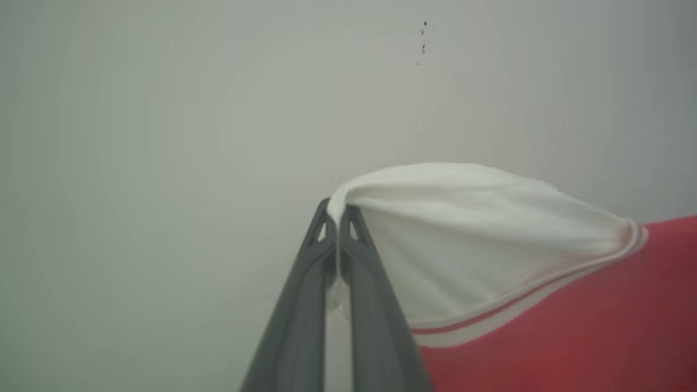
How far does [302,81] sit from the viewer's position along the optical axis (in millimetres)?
362

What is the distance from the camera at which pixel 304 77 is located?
0.36m

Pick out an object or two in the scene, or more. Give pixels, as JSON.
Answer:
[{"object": "white sleeve", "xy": [468, 233]}]

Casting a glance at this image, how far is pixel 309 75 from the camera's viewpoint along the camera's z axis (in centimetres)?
36.3
